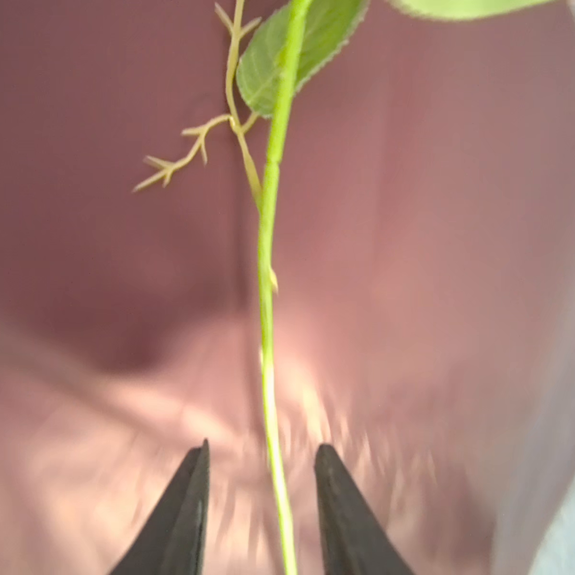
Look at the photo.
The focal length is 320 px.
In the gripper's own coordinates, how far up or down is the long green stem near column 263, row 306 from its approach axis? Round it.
You'd move 2 cm up.
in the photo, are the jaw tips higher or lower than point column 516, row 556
In the photo, the jaw tips appear higher than point column 516, row 556.
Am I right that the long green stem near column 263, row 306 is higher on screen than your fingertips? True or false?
True.
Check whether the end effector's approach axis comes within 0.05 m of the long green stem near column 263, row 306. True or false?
true
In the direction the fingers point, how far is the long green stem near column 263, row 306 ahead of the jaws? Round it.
About 5 cm along the axis.
